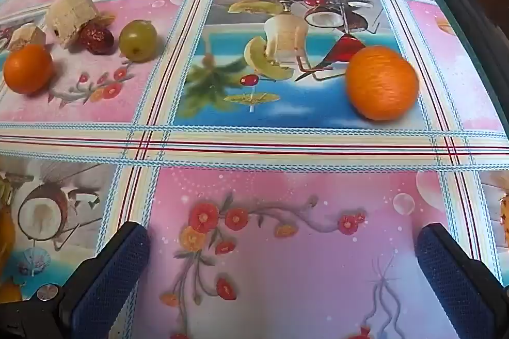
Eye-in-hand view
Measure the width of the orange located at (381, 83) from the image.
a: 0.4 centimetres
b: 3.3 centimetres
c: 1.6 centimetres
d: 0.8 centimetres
b

